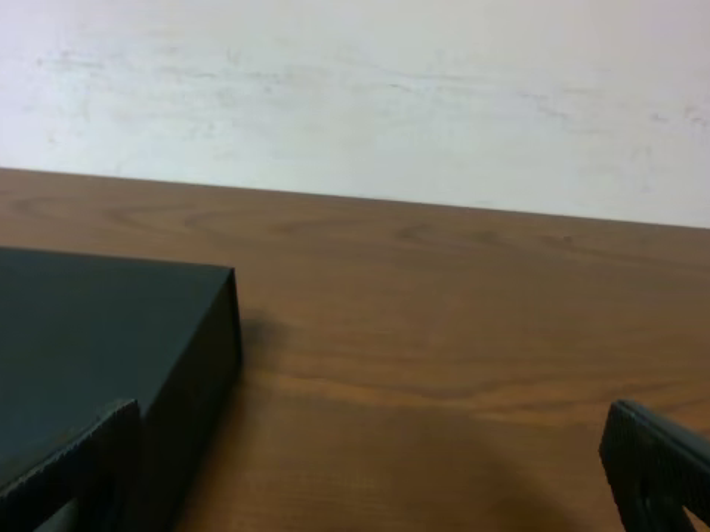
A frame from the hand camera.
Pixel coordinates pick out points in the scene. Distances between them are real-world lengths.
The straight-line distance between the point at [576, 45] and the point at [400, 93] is 19.0 cm.
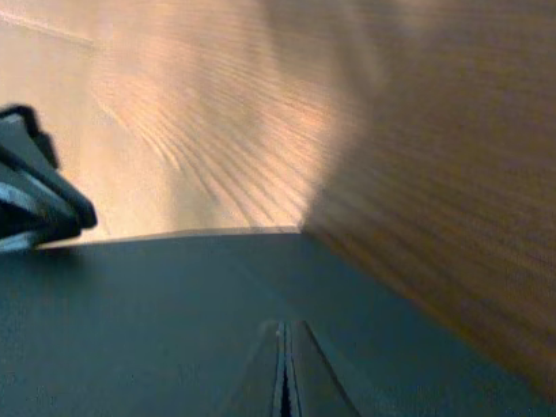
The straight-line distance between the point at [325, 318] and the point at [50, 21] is 85.6 cm.
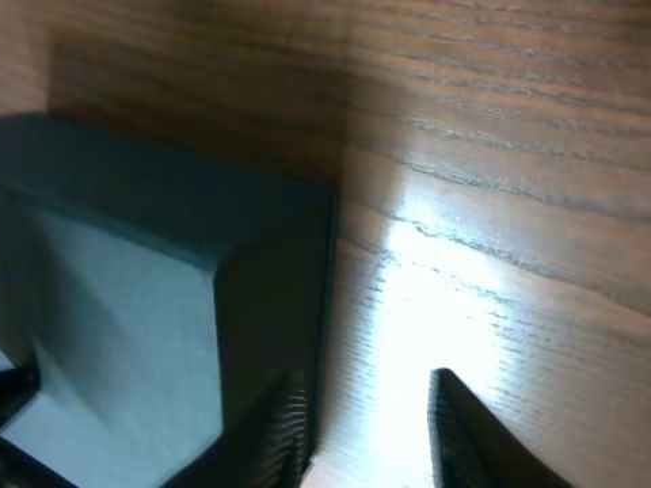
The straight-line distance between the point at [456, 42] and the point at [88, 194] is 15.0 cm.
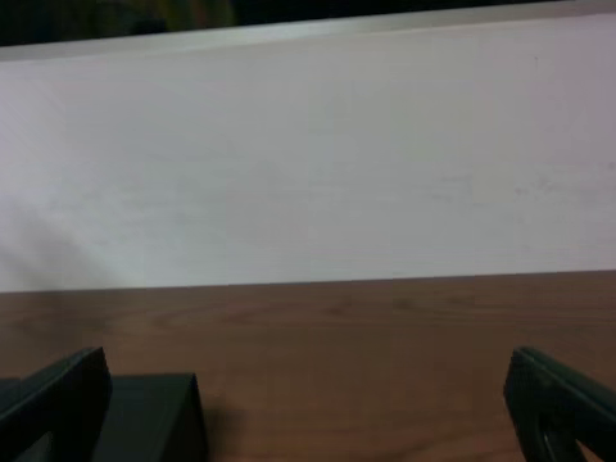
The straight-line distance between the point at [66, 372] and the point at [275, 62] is 52.3 cm.
